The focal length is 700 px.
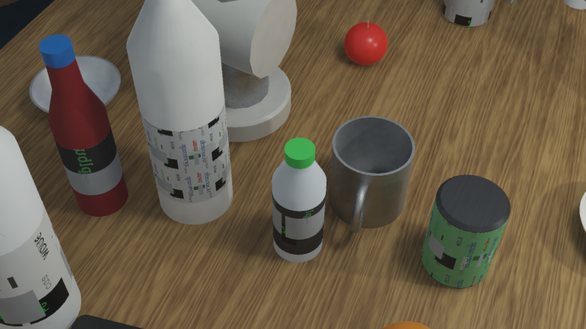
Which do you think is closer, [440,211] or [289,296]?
[440,211]

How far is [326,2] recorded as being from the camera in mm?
1102

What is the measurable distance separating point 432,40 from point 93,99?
0.539 metres

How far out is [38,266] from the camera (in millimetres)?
632

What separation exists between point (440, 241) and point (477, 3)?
46.1 centimetres

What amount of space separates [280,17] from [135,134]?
0.250m

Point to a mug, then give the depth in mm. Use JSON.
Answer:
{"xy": [373, 155], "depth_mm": 841}

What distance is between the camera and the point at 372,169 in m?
0.859

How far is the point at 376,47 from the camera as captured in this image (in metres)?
0.961

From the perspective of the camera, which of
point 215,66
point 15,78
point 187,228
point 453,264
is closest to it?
point 215,66

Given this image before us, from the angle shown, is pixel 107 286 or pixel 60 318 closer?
pixel 60 318

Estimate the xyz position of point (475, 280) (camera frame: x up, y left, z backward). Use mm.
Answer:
(-124, -194, -742)

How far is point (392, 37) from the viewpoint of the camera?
1.043 m

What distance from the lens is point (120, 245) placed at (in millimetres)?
788

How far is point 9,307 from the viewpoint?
648mm

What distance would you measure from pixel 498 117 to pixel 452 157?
103 mm

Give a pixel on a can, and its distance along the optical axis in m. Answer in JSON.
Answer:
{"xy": [464, 230], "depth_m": 0.675}

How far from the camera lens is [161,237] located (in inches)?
31.30

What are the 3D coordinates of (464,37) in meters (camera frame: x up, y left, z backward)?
(0.191, -0.257, -1.044)

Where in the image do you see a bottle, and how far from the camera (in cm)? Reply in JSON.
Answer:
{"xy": [82, 132], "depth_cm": 71.3}
